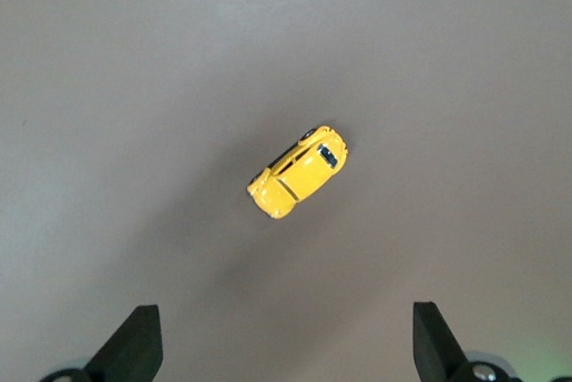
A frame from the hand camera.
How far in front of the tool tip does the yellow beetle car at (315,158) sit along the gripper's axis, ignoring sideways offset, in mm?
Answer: About 258 millimetres.
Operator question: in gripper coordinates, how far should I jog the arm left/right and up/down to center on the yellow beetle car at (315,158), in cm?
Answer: Right: 1.2 centimetres and up: 2.4 centimetres.
